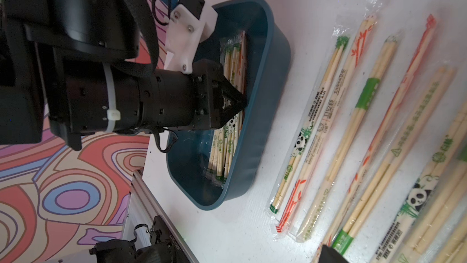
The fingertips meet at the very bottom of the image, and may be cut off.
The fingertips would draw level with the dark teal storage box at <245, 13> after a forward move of 0.217 metres.
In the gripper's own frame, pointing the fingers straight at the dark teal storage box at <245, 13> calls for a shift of 0.002 metres to the right and 0.125 metres up.
